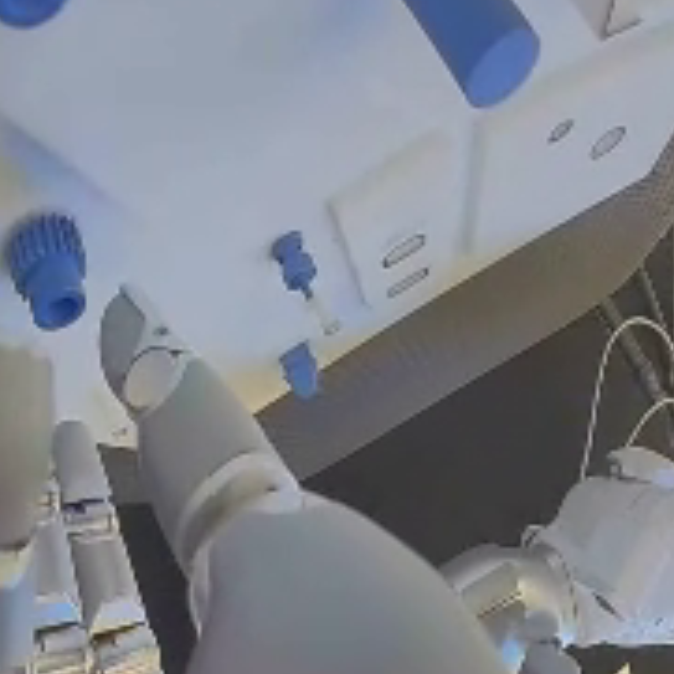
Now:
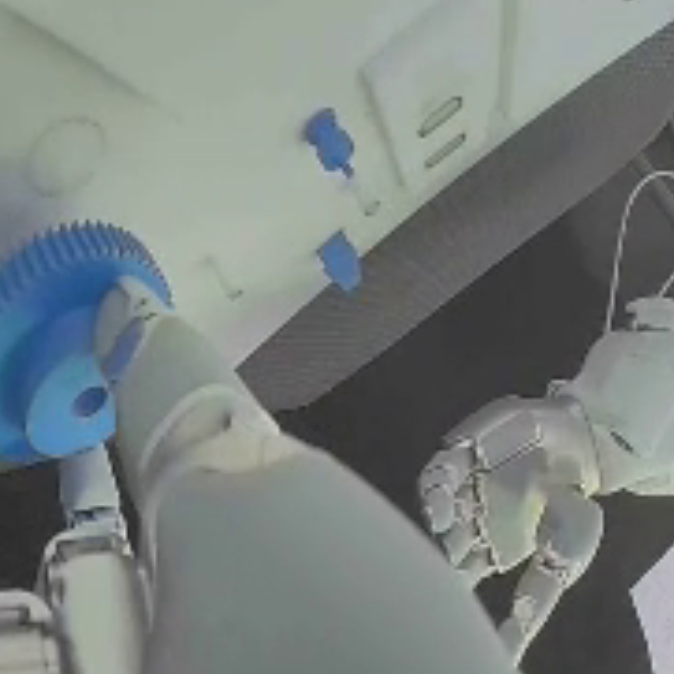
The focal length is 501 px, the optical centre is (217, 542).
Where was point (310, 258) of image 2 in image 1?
[272, 365]
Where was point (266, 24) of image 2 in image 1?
[237, 153]
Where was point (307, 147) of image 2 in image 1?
[273, 265]
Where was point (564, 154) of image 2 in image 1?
[529, 294]
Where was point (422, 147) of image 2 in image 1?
[386, 276]
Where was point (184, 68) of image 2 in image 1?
[157, 183]
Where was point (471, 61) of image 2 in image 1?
[434, 203]
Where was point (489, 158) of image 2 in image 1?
[453, 292]
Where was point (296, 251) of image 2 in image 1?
[258, 357]
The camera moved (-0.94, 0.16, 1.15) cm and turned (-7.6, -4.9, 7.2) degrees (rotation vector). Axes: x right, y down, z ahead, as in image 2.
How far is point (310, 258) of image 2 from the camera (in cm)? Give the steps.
Match in image 1: (272, 365)
Lens distortion: too large to triangulate
Estimated depth ≈ 28.2 cm
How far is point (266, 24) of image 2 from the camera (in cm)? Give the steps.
Match in image 1: (237, 153)
Lens distortion: too large to triangulate
Estimated depth ≈ 10.9 cm
